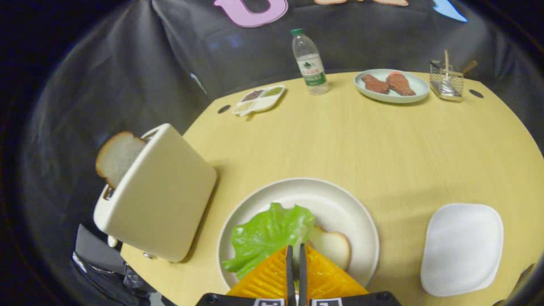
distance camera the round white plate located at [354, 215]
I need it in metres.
0.200 meters
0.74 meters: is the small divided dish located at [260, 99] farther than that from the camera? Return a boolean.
False
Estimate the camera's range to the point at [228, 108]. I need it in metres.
0.680 meters
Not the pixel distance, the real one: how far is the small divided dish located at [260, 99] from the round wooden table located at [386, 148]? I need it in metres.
0.427 meters
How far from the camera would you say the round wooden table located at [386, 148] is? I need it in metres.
0.278 meters
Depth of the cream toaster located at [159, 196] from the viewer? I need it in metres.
0.239 meters
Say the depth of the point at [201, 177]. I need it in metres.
0.331 meters
